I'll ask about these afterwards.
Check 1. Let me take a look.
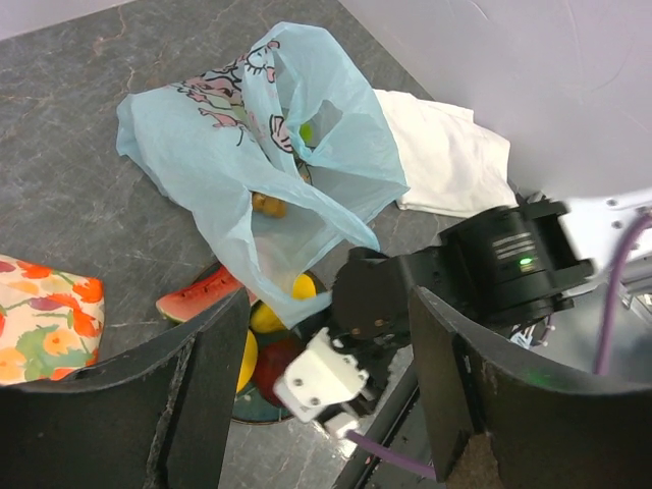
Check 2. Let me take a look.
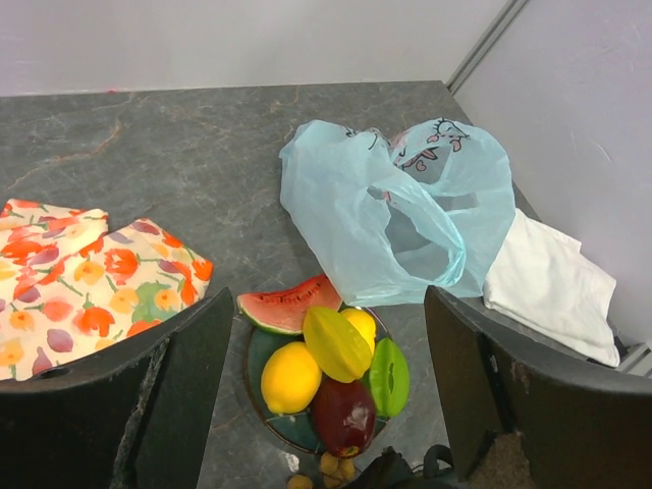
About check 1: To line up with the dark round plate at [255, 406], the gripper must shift left.
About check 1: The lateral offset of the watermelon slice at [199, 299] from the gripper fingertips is 5.8 inches left.
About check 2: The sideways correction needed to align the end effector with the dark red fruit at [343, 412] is 0.6 inches right.
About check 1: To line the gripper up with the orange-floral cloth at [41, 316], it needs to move 11.3 inches left.
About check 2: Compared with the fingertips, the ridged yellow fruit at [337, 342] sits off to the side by 0.3 inches right.
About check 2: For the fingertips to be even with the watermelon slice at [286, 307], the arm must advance 7.0 inches.
